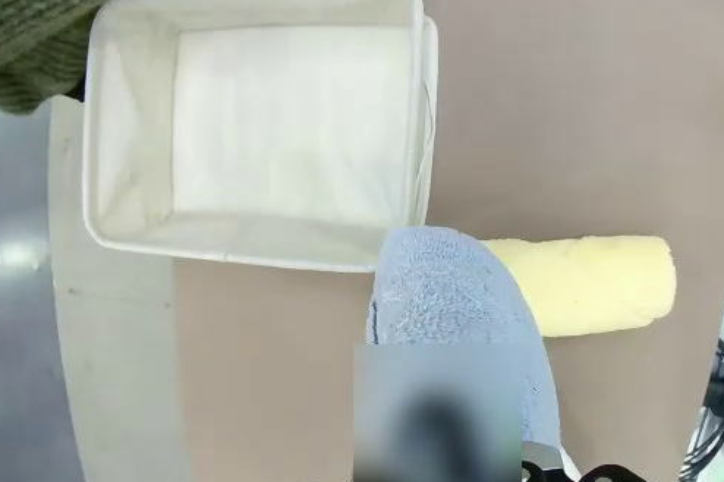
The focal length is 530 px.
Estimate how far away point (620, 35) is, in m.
0.44
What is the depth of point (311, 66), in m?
0.48
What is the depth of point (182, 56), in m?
0.48
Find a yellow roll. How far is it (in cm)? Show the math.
Position in the image: (585, 286)
Edges: (579, 239), (582, 332)
Apparent span = sqrt((582 - 579)^2 + (332 - 239)^2) = 93 px
Real span: about 8.1 cm
Distance from the camera = focal length * real span / apparent span = 530 * 8.1 / 93 = 46.2 cm
